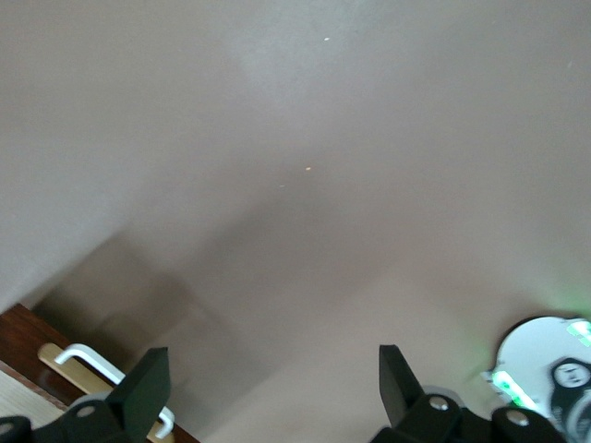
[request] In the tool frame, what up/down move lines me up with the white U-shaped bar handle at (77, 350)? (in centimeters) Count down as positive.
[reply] 12.0
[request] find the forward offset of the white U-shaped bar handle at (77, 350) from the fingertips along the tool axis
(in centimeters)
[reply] 24.6
